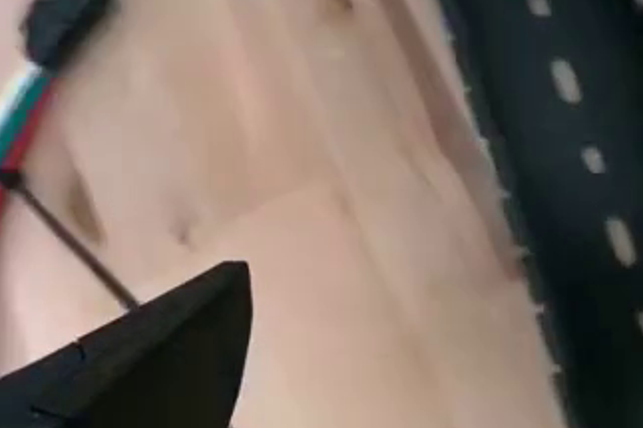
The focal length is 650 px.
Prompt: Which horizontal side of the robot's hand does the black plug near (66, 14) occupy in the photo?
Response: left

Prompt: Is the thin dark ziptie near (100, 261) farther from the gripper's fingertips than 9 cm, taking the shortest straight path? Return a boolean.
Response: true

Prompt: Considering only up and down in the image, which one takes the gripper away from the black plug near (66, 14)?
Response: down

Prompt: Along the gripper's pointing axis, does a displacement of 7.3 cm leave the fingertips short of the plane level with the black plug near (66, 14)? Return a boolean.
Response: true

